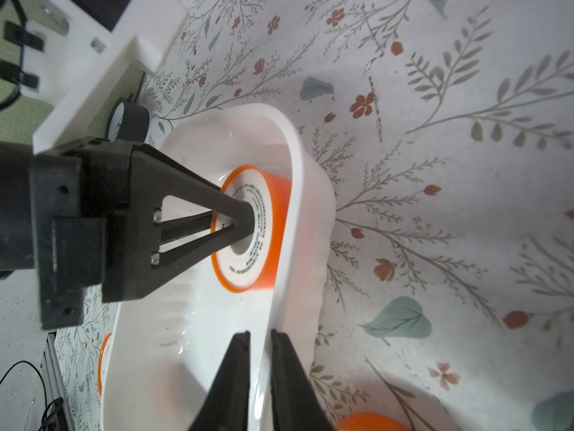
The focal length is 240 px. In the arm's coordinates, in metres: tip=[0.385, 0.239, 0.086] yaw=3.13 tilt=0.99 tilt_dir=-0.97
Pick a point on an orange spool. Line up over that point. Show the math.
Orange spool: pixel (277, 184)
Where the gripper would land: (339, 328)
Error right in the picture ≈ -0.012 m
Error up in the picture ≈ 0.077 m
Picture right, in the arm's axes = (cos(yaw), sin(yaw)) = (cos(3.13), sin(3.13)) = (-1.000, 0.012)
Picture up, in the arm's axes = (-sin(yaw), cos(yaw)) = (-0.012, -1.000)
Move = error right × picture right + error up × picture up = -0.012 × (-1.000, 0.012) + 0.077 × (-0.012, -1.000) = (0.011, -0.077) m
Target = tip + move = (0.385, 0.239) + (0.011, -0.077) = (0.396, 0.162) m
Length of the move = √(0.011² + (-0.077)²) = 0.078 m
Lined up before the move (within 0.02 m)? 0.078 ≥ 0.02, so no
